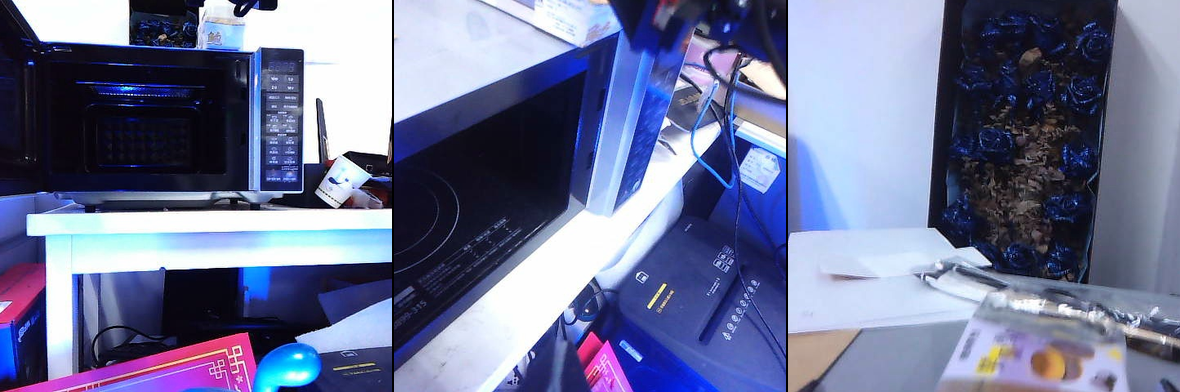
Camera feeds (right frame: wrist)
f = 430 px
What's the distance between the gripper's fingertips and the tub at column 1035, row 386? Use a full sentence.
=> Distance from the claw tips to the tub at column 1035, row 386 is estimated at 52 mm.
